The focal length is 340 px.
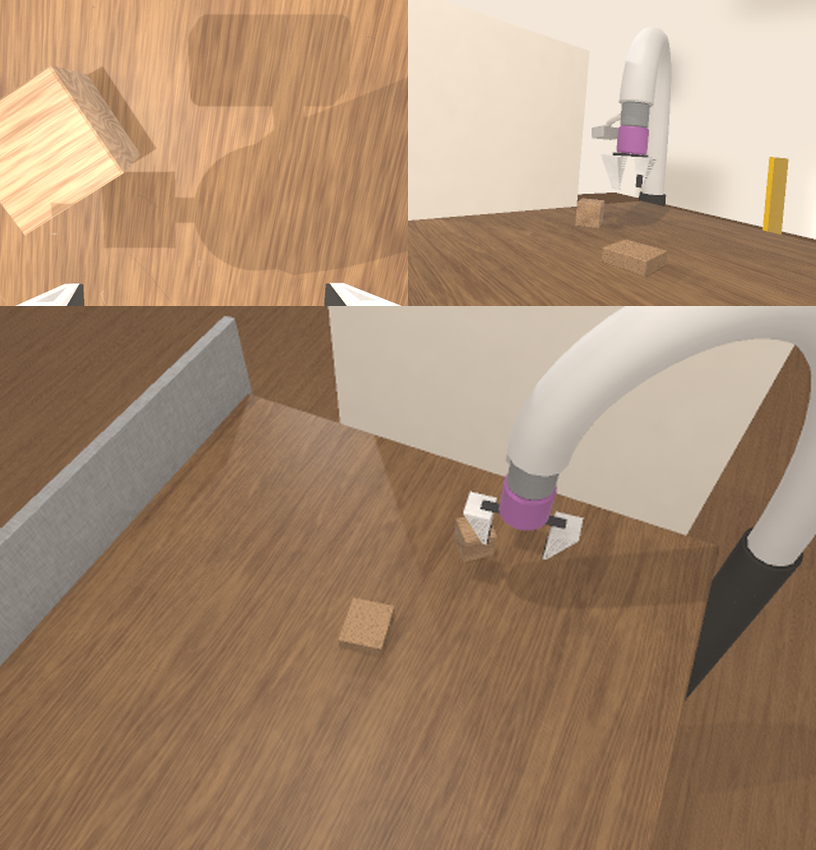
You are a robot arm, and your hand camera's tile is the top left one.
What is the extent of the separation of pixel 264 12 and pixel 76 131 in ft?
0.359

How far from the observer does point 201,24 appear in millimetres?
173

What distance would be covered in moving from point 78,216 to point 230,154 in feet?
0.293

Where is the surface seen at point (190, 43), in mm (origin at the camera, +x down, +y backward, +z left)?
(-55, -174, 7)

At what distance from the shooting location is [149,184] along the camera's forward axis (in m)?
0.184

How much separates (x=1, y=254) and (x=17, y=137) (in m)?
0.095

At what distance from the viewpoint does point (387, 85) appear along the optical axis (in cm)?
18.1

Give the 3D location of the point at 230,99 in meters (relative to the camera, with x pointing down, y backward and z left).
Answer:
(-0.027, -0.179, -0.013)

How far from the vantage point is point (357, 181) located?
0.619 ft

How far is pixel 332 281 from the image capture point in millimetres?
197

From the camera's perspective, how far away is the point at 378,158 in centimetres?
18.7

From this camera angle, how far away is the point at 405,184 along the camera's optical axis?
7.48 inches

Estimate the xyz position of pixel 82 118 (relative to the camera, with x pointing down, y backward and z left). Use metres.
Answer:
(-0.013, -0.129, 0.046)

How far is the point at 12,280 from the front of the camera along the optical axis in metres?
0.189

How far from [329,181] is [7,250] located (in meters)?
0.182

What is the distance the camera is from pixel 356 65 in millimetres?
179
